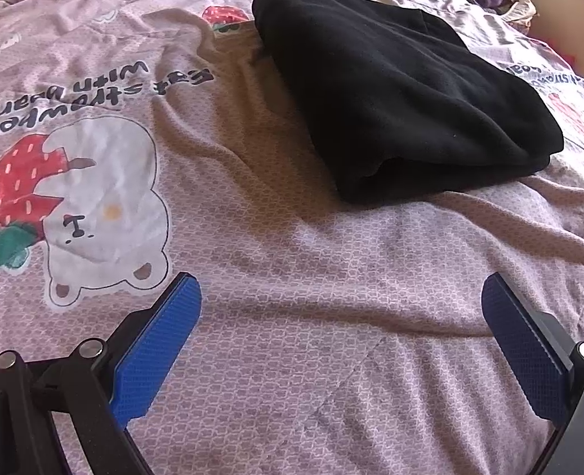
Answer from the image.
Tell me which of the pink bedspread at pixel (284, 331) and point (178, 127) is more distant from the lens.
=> Point (178, 127)
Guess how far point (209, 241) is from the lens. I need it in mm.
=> 174 millimetres
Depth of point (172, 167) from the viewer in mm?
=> 200 millimetres
